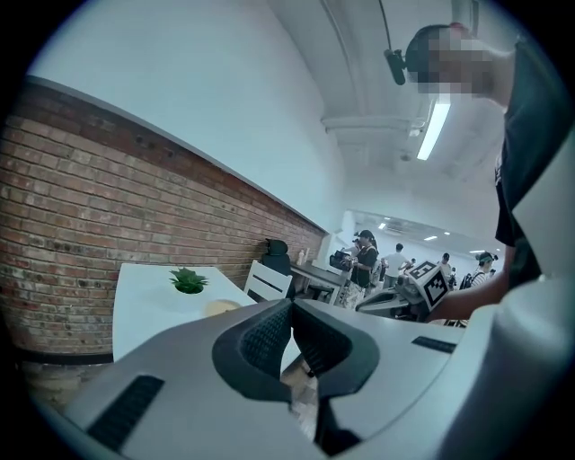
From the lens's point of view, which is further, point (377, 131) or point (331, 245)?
point (331, 245)

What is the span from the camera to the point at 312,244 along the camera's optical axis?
8.642 ft

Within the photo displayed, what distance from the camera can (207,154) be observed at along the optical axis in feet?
2.102

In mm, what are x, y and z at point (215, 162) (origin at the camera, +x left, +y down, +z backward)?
(463, -433, -729)

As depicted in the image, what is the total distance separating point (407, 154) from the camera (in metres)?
1.735

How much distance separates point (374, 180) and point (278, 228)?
2743 millimetres

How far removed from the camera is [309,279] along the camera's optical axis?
2722 millimetres

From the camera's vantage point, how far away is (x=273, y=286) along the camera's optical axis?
1015 millimetres

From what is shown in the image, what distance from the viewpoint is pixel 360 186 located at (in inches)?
117.25

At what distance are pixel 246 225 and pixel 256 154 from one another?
60.3 centimetres

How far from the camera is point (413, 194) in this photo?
2.341 metres

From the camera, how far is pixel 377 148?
2.085m

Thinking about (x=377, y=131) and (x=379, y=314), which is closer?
(x=379, y=314)

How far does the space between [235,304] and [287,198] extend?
1097 mm

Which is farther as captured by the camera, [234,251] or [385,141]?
[385,141]

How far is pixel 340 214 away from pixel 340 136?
1.729 m

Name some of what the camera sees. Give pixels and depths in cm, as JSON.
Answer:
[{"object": "box", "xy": [221, 307], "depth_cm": 49.6}]

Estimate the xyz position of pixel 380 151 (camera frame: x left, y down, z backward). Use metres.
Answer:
(-1.828, -1.620, -2.201)
